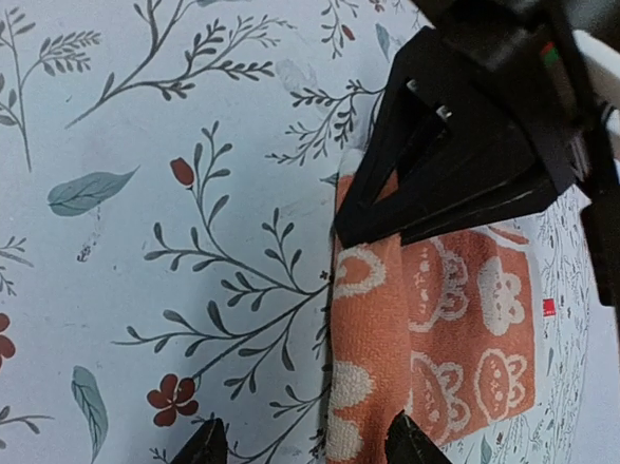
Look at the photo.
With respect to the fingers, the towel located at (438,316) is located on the right.
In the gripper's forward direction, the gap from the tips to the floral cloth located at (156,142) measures 0.057 meters.
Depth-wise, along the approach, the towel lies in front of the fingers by 0.078 meters.
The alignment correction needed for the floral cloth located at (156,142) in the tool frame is 0.052 meters left and 0.072 meters up.
